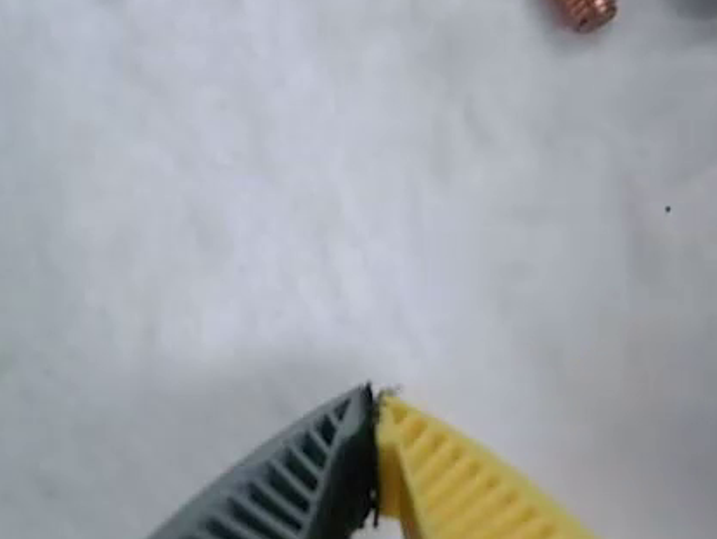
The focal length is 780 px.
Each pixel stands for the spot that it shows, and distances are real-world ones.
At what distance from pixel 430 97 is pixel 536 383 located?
5.8 cm

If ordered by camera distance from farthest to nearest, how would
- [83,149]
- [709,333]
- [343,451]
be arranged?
[83,149] > [709,333] > [343,451]

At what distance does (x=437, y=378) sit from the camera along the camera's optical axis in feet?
0.469

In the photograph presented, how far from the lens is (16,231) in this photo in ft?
0.532

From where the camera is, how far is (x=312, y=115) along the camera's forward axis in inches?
6.09

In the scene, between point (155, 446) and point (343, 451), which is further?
point (155, 446)

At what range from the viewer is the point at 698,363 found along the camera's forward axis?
135 millimetres

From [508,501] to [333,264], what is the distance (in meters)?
0.064

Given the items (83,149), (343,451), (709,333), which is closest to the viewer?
(343,451)

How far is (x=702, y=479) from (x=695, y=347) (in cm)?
2.3

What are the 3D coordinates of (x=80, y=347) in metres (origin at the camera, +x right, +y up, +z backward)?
(-0.053, -0.015, -0.156)

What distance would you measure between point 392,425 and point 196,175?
68 millimetres

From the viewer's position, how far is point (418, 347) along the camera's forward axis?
14.4 cm

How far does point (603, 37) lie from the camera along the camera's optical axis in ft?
0.480

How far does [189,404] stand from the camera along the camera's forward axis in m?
0.151

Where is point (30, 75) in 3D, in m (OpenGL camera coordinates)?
(-0.066, 0.039, -0.166)

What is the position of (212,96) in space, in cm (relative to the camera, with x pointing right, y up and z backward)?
(-2.9, 3.4, -15.9)

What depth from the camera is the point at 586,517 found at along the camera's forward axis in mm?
135

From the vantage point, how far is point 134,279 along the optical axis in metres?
0.156

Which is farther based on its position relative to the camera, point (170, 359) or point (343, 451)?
point (170, 359)

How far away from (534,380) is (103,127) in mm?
98

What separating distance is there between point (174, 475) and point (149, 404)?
1.4 centimetres
